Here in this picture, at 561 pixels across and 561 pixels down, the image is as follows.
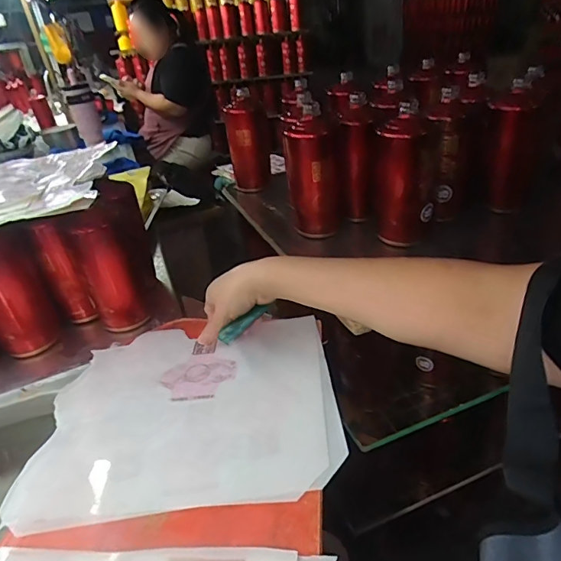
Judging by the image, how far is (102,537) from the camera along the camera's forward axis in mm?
368

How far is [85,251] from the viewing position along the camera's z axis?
566 mm

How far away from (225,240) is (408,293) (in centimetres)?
149.1

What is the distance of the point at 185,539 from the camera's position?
0.356m

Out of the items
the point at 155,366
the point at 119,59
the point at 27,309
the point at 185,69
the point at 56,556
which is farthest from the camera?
the point at 119,59

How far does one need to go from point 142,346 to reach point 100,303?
9.3 cm

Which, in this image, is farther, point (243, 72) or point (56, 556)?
point (243, 72)

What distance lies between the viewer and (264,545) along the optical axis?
34.5 cm

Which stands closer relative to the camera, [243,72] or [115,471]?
[115,471]

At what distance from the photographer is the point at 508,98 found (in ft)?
2.027

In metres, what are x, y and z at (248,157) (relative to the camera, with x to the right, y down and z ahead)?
(-0.063, -0.247, 0.881)

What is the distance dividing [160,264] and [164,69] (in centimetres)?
129.9

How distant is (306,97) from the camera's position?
711 mm

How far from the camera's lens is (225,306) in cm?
50.9

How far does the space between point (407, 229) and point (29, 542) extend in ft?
1.834

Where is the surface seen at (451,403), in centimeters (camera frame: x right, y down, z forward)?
(26.3, 18.9, 67.8)

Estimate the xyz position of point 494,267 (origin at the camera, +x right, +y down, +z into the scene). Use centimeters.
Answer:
(17.9, -1.1, 36.8)

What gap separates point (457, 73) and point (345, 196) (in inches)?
20.48

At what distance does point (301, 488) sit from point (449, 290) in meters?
0.212

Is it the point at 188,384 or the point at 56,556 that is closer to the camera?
the point at 56,556

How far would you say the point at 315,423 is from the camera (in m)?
0.438

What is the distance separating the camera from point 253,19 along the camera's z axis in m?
2.142

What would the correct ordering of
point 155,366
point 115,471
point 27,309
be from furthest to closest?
point 27,309, point 155,366, point 115,471
